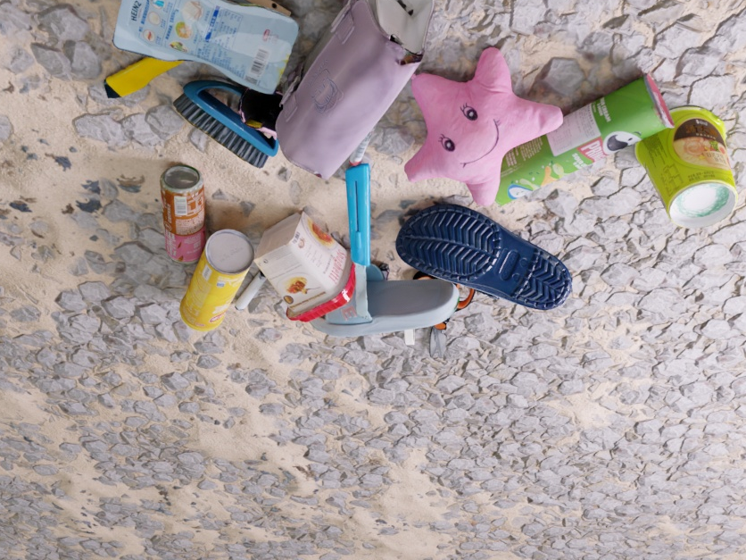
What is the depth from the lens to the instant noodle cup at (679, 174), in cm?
100.8
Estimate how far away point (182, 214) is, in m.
1.107
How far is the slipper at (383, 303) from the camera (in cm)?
119.8
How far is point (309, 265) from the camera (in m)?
1.114
